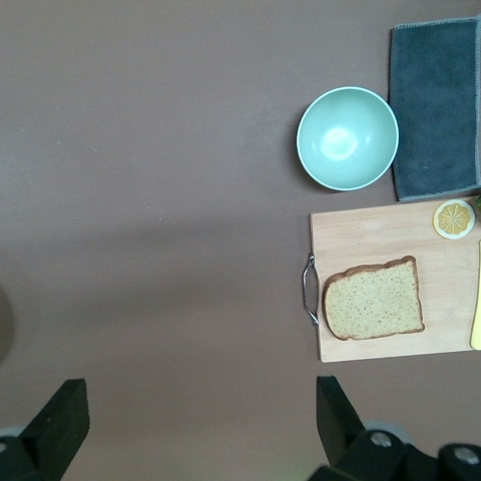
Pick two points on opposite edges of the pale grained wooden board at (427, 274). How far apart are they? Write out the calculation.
True span ≈ 23.2 cm
Edges: (421, 202), (434, 351)
Span in pixels = √((434 − 421)² + (351 − 202)²) = 150 px
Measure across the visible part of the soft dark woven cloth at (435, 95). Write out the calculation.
True span ≈ 23.8 cm
Edges: (435, 21), (435, 196)
Span in pixels = 196 − 21 = 175 px
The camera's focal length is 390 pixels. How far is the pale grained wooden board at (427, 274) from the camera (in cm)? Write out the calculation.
Depth = focal length × true span / span in pixels = 390 × 23.2 / 150 = 60.3 cm
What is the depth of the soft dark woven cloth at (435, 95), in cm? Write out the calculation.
Depth = focal length × true span / span in pixels = 390 × 23.8 / 175 = 53.0 cm
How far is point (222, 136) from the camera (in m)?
0.561
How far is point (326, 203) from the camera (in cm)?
57.4
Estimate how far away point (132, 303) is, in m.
0.612
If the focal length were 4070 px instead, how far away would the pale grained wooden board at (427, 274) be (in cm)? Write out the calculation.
Depth = focal length × true span / span in pixels = 4070 × 23.2 / 150 = 629.5 cm
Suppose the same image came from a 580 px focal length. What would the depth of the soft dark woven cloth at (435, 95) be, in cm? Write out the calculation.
Depth = focal length × true span / span in pixels = 580 × 23.8 / 175 = 78.9 cm
